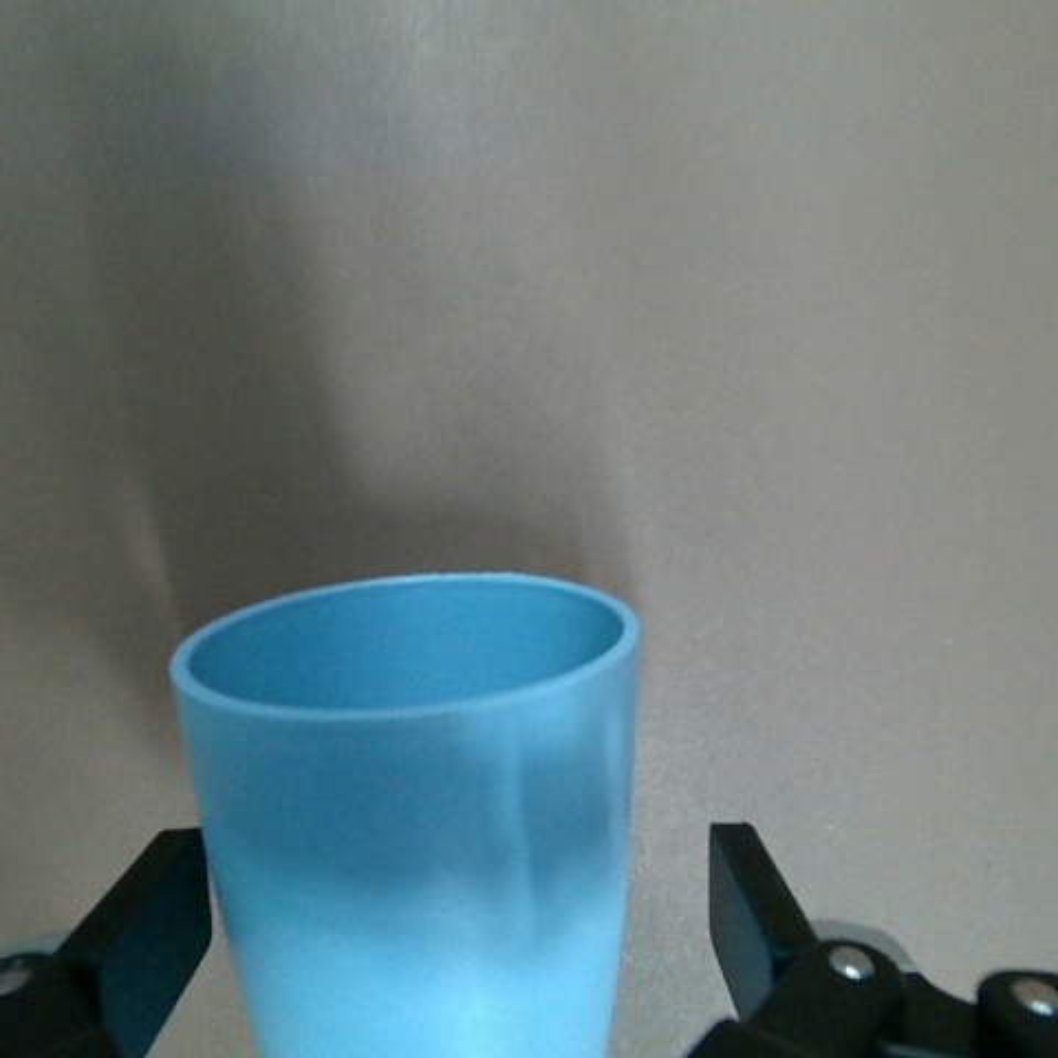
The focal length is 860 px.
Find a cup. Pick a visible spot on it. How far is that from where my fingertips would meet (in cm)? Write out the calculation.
Where the fingertips would meet: pixel (460, 843), depth ~ 16.4 cm
Cup: pixel (411, 743), depth ~ 11.6 cm
Forward = object depth - fingertip depth = 11.6 - 16.4 = -4.8 cm
Right of the fingertips ~ -0.4 cm
Down from the fingertips ~ -3.1 cm
Straight-line distance = sqrt(forward**2 + right**2 + down**2) = sqrt((-4.8)**2 + (-0.4)**2 + (-3.1)**2) = 5.7 cm
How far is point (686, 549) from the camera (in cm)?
19.3
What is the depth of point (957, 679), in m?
0.204
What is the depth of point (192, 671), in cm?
14.4
